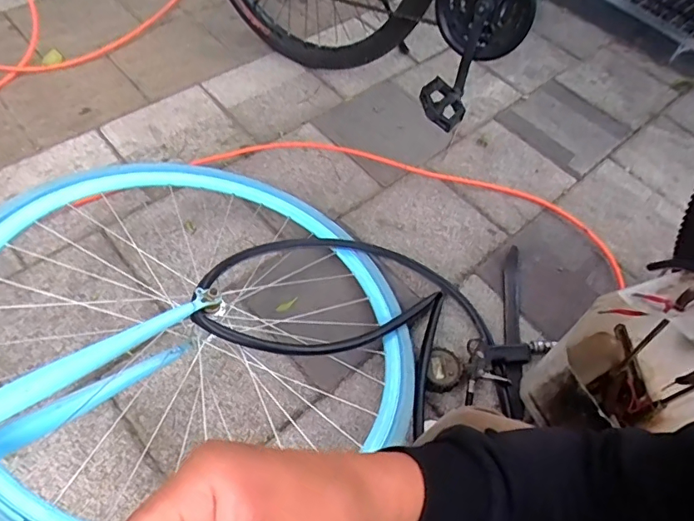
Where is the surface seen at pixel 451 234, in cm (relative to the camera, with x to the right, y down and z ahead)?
(20.5, -5.2, 96.4)

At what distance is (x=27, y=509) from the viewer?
1.605 feet

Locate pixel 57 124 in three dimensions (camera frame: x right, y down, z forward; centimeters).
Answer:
(-60.9, -28.7, 103.4)

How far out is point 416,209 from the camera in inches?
39.03

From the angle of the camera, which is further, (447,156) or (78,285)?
(447,156)

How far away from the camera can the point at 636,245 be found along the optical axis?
993mm

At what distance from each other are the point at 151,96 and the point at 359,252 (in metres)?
0.613

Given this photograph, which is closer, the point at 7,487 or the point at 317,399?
the point at 7,487

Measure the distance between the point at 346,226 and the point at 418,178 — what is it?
18.7 cm

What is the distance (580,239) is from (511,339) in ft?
0.954

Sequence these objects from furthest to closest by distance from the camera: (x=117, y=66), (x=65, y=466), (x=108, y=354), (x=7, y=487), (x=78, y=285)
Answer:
(x=117, y=66), (x=78, y=285), (x=65, y=466), (x=108, y=354), (x=7, y=487)

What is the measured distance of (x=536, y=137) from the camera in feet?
3.651

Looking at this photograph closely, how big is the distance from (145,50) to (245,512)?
1.217 meters

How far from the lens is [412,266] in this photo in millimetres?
905

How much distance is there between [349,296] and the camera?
2.882 ft

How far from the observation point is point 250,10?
1171mm

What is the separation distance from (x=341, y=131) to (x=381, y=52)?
193 millimetres

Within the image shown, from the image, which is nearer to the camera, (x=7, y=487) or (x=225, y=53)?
(x=7, y=487)

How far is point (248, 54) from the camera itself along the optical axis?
1203 millimetres

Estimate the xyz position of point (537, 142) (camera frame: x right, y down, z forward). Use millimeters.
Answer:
(431, -267, 1113)

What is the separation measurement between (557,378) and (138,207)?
2.589ft

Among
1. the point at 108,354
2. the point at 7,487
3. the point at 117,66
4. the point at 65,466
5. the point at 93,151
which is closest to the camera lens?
the point at 7,487

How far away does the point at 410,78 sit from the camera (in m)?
1.191
